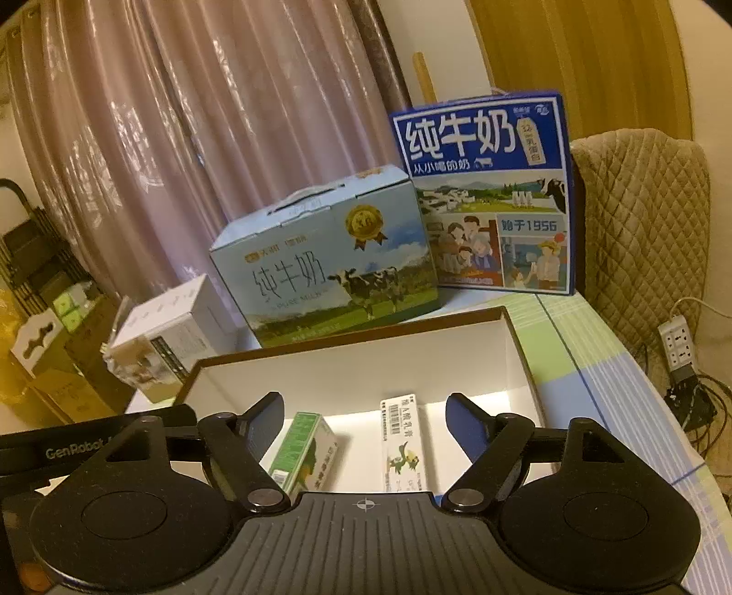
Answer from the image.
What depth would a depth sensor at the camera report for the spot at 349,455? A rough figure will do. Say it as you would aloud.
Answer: One foot
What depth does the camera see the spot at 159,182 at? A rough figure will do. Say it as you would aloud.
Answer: Four feet
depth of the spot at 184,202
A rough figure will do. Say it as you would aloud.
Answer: Four feet
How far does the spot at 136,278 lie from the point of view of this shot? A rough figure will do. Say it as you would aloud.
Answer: Five feet
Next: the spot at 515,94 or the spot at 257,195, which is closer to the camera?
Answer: The spot at 515,94
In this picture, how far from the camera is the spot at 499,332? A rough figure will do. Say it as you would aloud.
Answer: One foot
